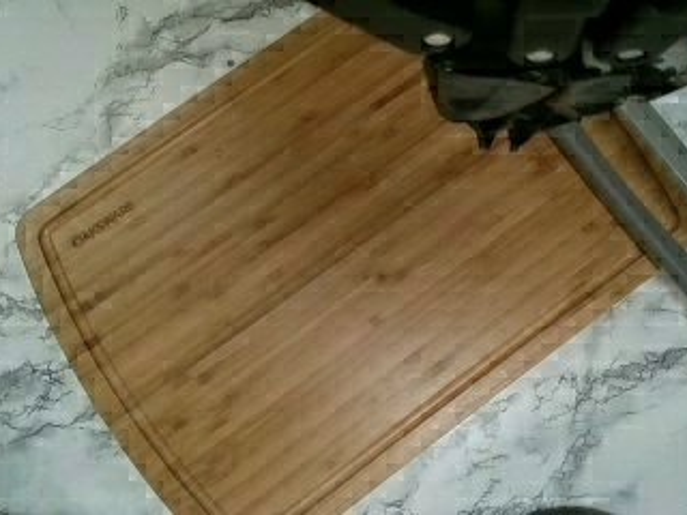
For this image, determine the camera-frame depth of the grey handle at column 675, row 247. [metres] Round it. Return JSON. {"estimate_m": 0.42}
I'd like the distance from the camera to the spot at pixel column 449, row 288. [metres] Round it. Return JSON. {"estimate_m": 0.45}
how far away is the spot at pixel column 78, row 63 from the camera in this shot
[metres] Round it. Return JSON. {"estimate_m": 0.50}
